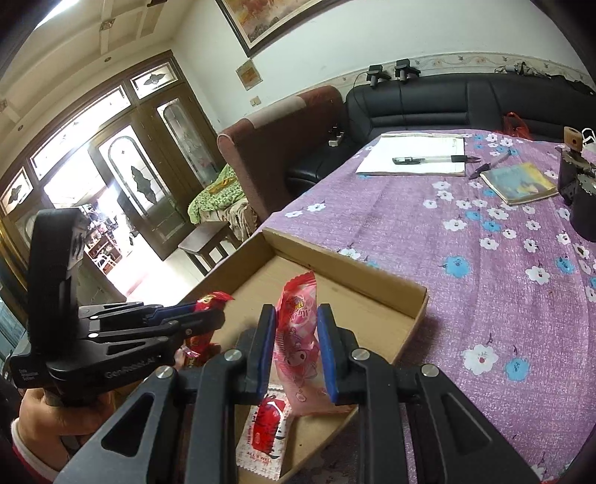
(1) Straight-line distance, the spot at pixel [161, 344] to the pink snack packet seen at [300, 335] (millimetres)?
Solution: 82
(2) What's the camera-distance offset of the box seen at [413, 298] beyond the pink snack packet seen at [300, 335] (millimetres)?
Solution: 24
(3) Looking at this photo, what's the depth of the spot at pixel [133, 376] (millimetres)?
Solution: 84
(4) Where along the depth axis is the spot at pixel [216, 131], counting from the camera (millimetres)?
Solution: 2826
